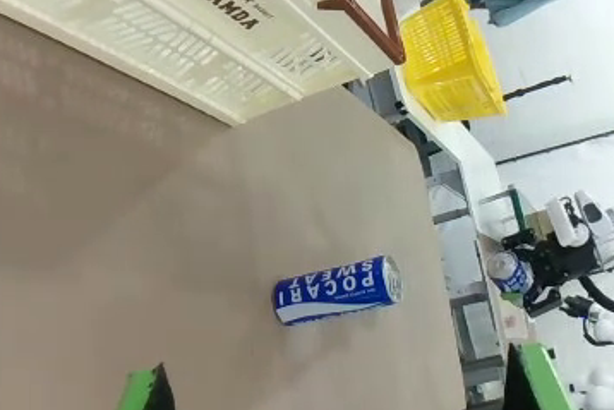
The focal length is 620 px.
Prompt: So how long's the can near (366,285)? Tell me briefly.
Response: 136 mm end to end.

Prompt: What width must the gripper clear to close on the can near (366,285)? Answer in a sentence.
Response: It measures about 50 mm.

Prompt: depth from camera for the can near (366,285)
Tell me briefly.
Response: Roughly 615 mm from the viewpoint.

